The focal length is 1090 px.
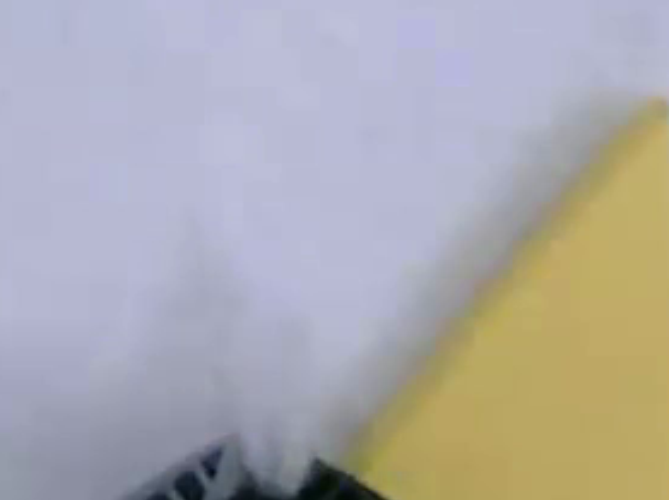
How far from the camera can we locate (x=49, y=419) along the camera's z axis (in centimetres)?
13.5

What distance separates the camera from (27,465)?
0.450 ft

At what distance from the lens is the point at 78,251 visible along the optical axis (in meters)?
0.126

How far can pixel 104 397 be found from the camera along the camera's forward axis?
13.4cm

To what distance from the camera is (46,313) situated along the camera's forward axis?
129mm

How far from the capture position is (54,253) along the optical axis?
0.126m
